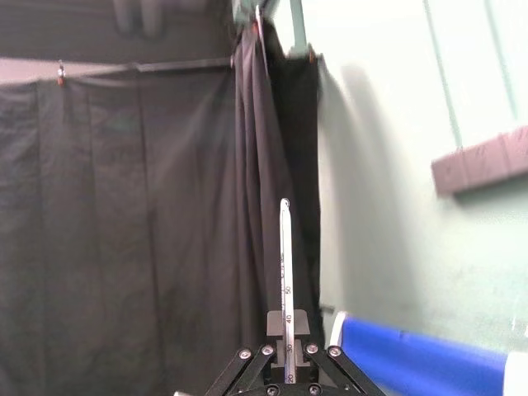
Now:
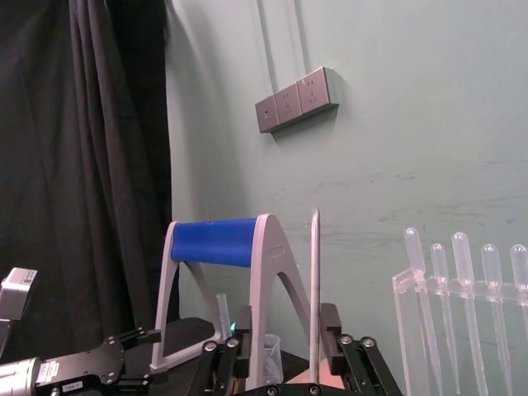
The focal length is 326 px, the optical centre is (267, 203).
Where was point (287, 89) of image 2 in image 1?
[483, 144]
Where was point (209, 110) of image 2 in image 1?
[366, 168]
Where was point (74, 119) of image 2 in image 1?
[233, 182]
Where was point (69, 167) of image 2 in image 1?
[225, 228]
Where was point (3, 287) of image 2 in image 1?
out of view
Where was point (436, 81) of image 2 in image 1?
out of view
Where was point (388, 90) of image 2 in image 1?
out of view
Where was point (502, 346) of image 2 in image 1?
out of view
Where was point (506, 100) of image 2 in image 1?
out of view
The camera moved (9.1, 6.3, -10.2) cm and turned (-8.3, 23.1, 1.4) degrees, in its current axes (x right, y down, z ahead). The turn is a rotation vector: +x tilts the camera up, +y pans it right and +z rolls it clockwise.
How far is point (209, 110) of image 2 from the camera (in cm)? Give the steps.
Same point in image 1: (366, 168)
Lens distortion: small
Corrected for the turn = (366, 168) rotated by (8.3, -23.1, -1.4) degrees = (231, 120)
Shift in x = 231 - 209 = 22 px
Pixels from centre = 231 - 267 = -36 px
Depth = (focal length * move right - pixels from centre * move ahead) / shift = (326 * 9.1 - (-36) * (-10.2)) / 22 = (2966.6 - 367.2) / 22 = 2599.4 / 22 = 118.2 cm
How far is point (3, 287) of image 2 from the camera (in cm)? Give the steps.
Same point in image 1: out of view, so can't triangulate
Depth ≈ 32.8 cm
